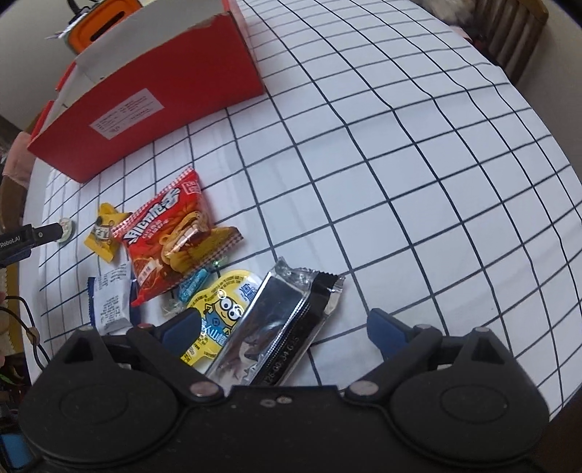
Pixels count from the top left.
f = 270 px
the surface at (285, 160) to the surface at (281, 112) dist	6 cm
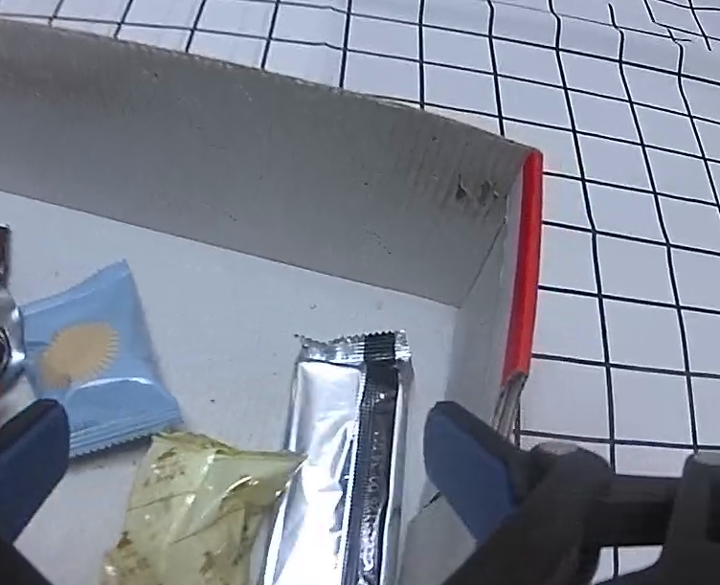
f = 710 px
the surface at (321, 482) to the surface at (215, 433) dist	5 cm
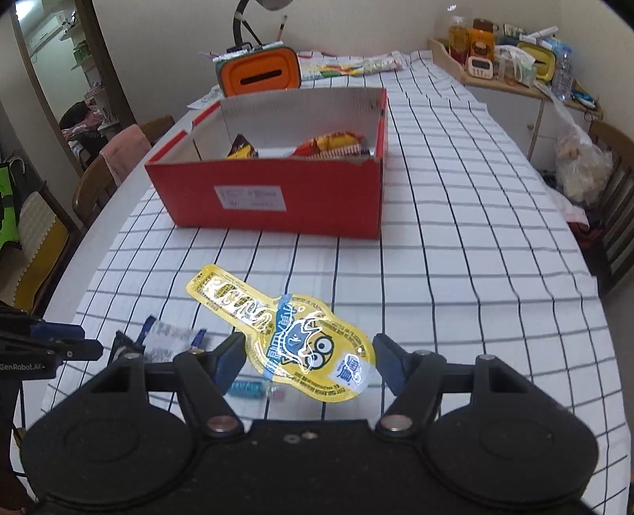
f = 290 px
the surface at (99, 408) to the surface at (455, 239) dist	34 cm
